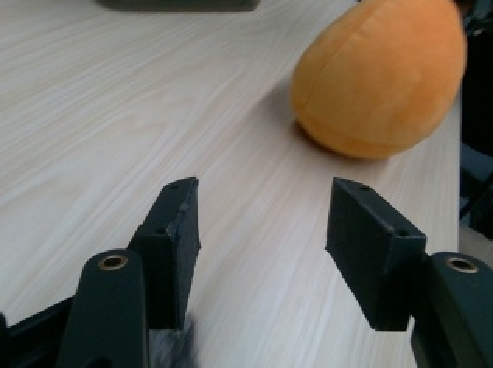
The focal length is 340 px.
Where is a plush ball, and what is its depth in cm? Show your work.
Pixel: (389, 47)
Opposite edges: (293, 76), (461, 76)
Span in the image = 461 − 293 = 168 px
True span ≈ 11.0 cm
Distance from the camera = focal length × true span ÷ span in the image = 340 × 11.0 ÷ 168 = 22.3 cm
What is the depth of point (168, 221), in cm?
7.8
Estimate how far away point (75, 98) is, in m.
0.24
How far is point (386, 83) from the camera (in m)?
0.21
